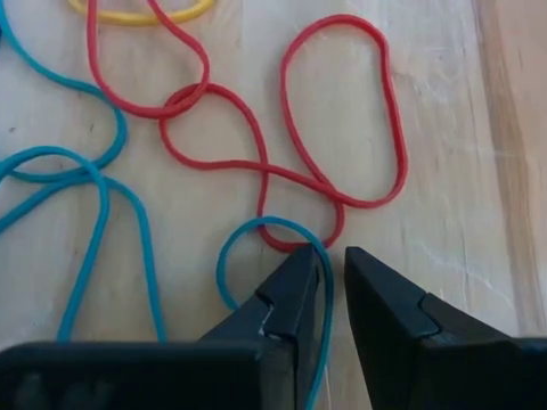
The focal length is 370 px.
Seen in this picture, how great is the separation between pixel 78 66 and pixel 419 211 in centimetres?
11.0

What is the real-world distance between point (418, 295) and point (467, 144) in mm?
66

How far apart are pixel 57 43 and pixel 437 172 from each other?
121mm

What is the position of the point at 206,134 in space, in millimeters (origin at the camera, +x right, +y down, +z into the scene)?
(-19, -21, 111)

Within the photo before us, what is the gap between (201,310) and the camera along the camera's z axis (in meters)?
0.101

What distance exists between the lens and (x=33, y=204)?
0.339 feet

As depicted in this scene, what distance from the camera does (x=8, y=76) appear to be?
4.34 inches

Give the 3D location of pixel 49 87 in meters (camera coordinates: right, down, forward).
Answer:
(-0.064, -0.034, 0.111)

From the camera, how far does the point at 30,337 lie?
0.319 ft

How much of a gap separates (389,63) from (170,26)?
0.069 metres

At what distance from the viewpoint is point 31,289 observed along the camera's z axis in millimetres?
100

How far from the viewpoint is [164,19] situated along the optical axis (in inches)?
4.48

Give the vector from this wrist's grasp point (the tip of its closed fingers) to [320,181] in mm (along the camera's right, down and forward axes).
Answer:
(-5, -25, 1)

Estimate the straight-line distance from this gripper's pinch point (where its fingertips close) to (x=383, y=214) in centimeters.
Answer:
2.1

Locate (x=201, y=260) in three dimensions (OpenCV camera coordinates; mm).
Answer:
(-20, 15, 104)

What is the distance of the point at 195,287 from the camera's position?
0.334ft

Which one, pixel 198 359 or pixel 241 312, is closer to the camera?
pixel 198 359

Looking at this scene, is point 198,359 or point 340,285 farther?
point 340,285

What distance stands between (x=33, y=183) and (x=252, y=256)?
6.2 centimetres

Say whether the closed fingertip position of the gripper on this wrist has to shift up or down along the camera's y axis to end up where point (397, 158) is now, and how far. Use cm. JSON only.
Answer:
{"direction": "up", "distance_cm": 3.2}

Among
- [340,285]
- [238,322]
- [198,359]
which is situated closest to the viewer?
[198,359]

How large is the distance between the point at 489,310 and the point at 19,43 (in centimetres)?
15.8

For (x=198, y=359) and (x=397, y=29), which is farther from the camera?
(x=397, y=29)

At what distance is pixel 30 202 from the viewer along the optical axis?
0.338 feet

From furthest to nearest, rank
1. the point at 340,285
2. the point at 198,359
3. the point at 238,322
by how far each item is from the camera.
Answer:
the point at 340,285 → the point at 238,322 → the point at 198,359

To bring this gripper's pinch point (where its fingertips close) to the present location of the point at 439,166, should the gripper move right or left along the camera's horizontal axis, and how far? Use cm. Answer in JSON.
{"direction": "right", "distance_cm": 3.3}

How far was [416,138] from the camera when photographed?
114 millimetres
